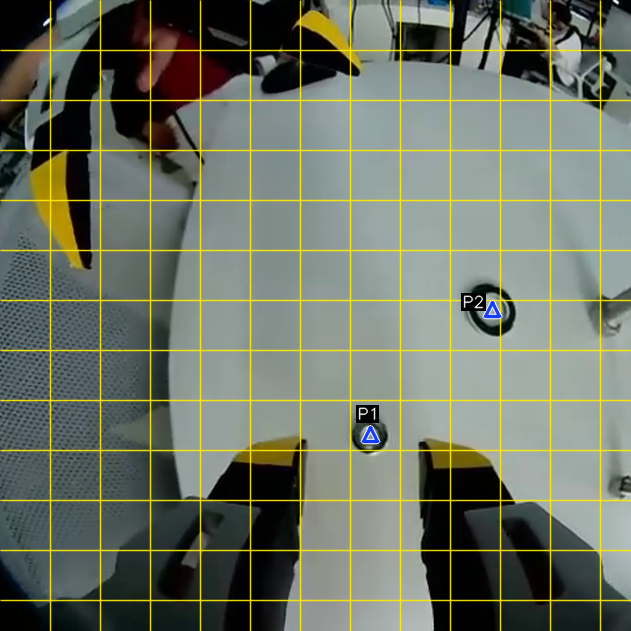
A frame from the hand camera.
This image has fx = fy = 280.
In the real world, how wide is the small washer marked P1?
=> ~0.018 m.
